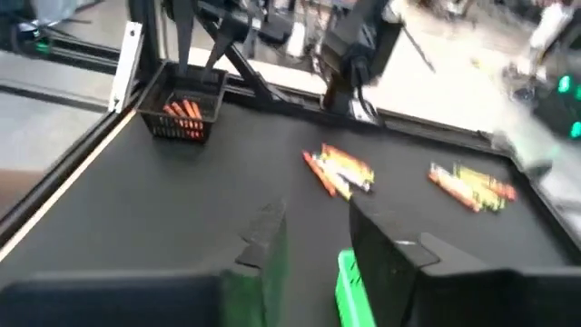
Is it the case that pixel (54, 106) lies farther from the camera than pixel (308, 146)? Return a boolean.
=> true
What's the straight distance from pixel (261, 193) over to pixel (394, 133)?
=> ~30.9 cm
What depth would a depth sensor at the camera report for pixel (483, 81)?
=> ~335.9 cm
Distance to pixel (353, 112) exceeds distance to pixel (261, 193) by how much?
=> ~16.5 cm
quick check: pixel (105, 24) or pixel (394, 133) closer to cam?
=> pixel (394, 133)
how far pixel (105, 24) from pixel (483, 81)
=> ~389.5 cm
